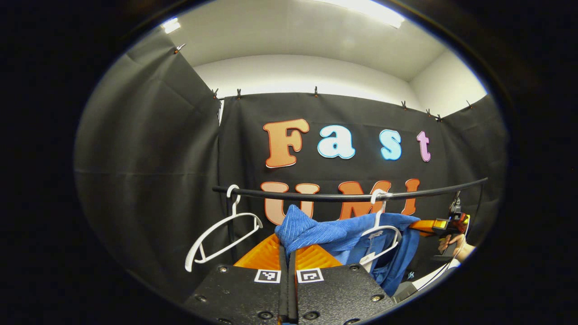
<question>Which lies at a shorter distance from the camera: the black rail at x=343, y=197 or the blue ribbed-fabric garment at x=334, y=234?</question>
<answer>the blue ribbed-fabric garment</answer>
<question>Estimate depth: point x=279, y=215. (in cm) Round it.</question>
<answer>77 centimeters</answer>
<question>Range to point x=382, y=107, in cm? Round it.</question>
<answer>79 centimeters</answer>
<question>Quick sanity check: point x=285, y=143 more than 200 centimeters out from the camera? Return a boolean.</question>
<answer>false</answer>
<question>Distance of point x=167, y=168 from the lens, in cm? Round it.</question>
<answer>43 centimeters</answer>
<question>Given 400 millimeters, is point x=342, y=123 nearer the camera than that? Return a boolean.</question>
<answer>false</answer>
